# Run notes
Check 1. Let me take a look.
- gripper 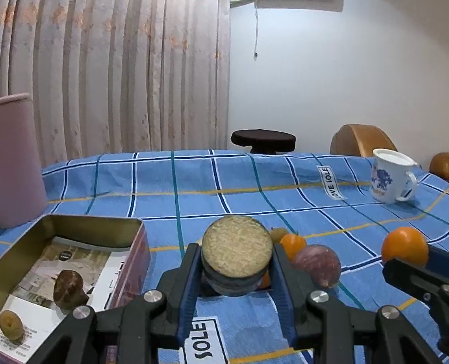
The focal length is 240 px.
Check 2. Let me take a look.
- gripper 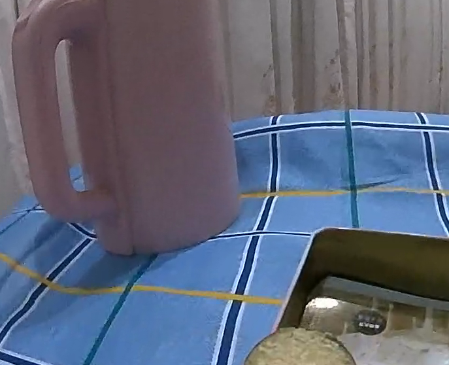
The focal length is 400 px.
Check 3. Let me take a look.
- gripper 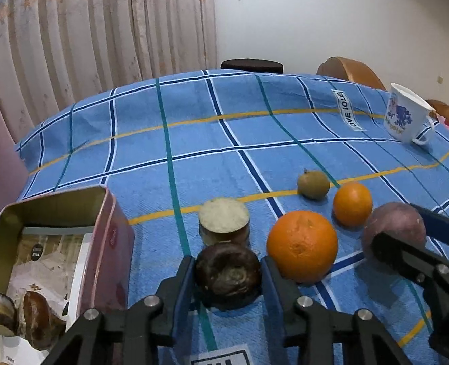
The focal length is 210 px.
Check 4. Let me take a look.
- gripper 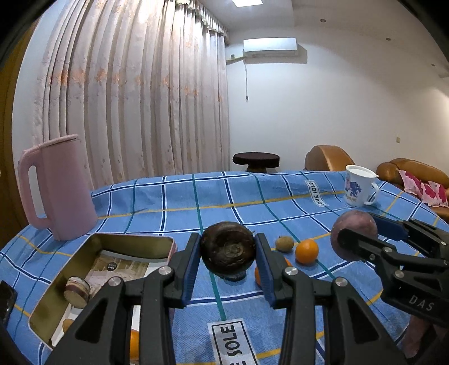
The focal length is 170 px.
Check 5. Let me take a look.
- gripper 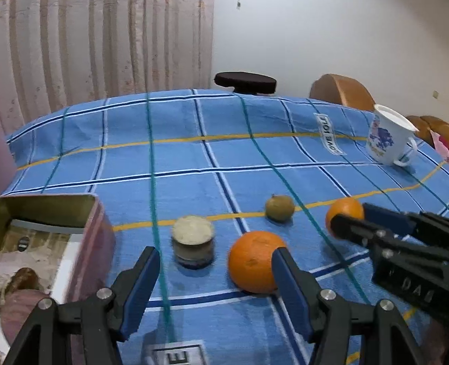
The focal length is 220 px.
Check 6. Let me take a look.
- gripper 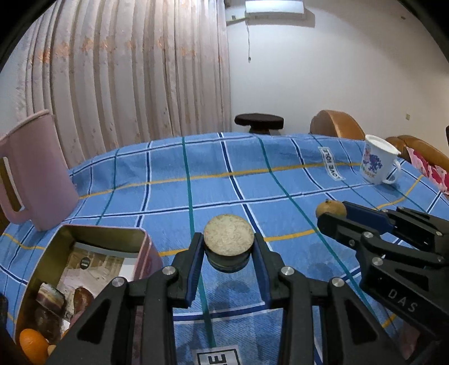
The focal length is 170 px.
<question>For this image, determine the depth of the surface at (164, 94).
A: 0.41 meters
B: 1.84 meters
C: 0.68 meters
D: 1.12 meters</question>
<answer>D</answer>
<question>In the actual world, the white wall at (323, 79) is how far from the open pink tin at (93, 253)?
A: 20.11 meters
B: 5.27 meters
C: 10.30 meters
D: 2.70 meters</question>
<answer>D</answer>
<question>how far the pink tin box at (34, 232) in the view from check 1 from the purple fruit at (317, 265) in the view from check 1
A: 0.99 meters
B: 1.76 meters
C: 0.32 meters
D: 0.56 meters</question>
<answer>C</answer>
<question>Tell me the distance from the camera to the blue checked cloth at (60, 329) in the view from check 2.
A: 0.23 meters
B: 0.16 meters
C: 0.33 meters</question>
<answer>A</answer>
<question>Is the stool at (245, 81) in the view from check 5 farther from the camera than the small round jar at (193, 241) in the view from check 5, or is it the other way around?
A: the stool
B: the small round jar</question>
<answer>A</answer>
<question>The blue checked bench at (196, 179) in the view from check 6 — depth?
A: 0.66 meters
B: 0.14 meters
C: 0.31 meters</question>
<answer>C</answer>
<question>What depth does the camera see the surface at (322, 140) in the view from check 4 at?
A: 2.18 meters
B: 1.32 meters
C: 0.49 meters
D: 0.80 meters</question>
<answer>A</answer>
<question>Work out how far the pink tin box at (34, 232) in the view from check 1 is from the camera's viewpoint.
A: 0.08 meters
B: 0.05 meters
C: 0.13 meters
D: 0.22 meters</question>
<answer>D</answer>
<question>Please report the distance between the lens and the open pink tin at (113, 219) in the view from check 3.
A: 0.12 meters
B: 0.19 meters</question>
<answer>A</answer>
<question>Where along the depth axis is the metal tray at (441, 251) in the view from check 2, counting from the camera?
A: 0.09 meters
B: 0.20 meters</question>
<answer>B</answer>
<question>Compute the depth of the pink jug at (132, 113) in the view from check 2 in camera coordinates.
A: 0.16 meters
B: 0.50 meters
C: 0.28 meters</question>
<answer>C</answer>
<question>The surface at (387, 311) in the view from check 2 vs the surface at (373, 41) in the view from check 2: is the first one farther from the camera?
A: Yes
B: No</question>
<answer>B</answer>
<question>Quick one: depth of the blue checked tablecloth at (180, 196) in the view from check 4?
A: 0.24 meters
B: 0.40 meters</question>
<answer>B</answer>
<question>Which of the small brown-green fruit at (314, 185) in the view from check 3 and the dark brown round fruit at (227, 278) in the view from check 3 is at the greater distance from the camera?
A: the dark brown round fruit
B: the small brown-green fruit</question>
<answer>B</answer>
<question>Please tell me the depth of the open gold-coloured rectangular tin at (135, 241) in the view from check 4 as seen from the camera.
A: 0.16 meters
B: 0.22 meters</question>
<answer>B</answer>
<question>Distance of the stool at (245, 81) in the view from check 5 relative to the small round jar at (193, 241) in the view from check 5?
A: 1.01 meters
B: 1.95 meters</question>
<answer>B</answer>
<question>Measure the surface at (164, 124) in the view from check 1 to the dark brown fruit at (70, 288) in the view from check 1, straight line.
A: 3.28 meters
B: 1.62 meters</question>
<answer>B</answer>
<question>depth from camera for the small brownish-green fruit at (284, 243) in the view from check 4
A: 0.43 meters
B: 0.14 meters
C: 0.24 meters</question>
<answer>C</answer>
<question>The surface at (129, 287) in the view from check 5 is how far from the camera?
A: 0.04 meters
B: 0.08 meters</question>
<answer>B</answer>
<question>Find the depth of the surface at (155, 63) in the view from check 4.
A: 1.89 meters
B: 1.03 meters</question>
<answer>B</answer>
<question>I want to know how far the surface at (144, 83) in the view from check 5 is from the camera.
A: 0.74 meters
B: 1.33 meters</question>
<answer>B</answer>
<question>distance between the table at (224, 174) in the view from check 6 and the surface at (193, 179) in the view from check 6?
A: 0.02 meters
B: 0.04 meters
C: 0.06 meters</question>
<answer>C</answer>
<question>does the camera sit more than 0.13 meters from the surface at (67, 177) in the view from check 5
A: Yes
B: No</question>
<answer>A</answer>
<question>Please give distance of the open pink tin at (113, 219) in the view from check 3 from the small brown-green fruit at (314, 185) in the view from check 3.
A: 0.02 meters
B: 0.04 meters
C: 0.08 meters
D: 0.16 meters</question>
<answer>D</answer>
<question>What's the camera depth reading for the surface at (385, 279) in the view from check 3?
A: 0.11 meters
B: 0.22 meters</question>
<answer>A</answer>
